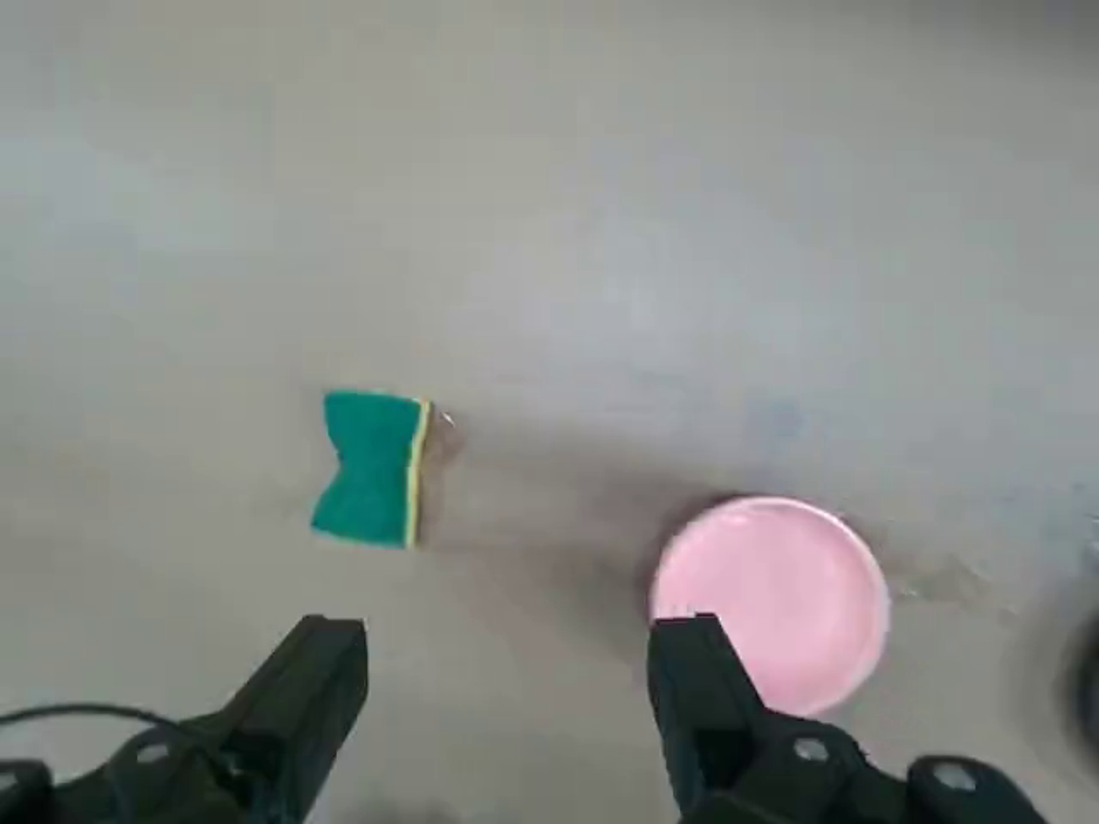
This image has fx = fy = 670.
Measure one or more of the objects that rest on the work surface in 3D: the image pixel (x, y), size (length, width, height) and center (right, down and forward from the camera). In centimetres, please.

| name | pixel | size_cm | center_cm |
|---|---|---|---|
| pink plate | [801, 599] | [13.0, 11.6, 5.6] | [14.1, 11.2, 41.9] |
| green sponge | [378, 440] | [10.5, 7.6, 1.9] | [-12.5, 4.0, 46.7] |

